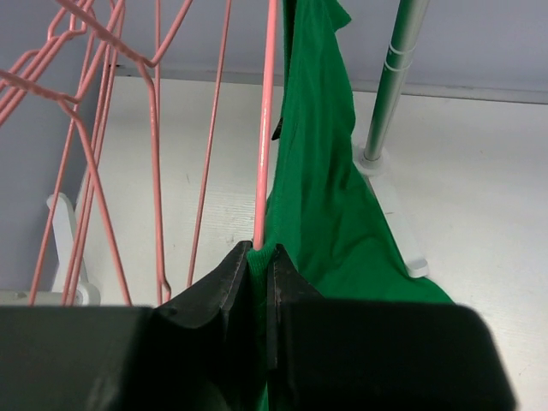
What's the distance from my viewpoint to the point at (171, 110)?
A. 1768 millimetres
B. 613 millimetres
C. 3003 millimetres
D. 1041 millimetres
B.
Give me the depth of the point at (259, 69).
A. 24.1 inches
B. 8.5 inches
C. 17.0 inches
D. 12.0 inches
A.
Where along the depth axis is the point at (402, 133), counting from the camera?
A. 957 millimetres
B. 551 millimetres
B.
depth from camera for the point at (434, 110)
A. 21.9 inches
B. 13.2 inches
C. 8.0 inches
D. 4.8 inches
A.
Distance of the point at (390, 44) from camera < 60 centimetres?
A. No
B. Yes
B.
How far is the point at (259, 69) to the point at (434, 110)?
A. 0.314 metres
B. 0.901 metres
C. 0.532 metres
A.
